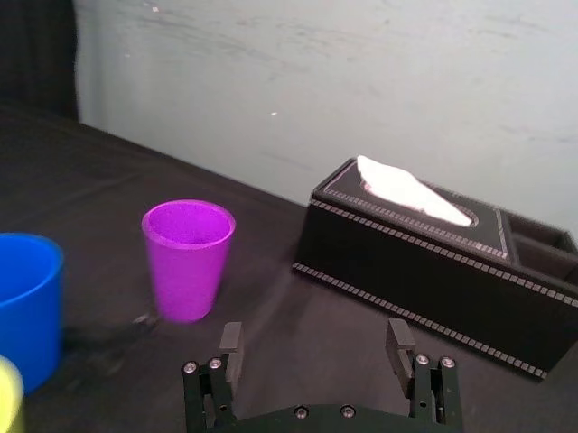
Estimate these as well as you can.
- Planning a pinch grasp: is the purple cup narrower than the 2.9 cm finger gap? True or false?
- False.
- Guess how far the purple cup is from the lens.
- 24 cm.
- Need the purple cup's length.
- 10 cm.
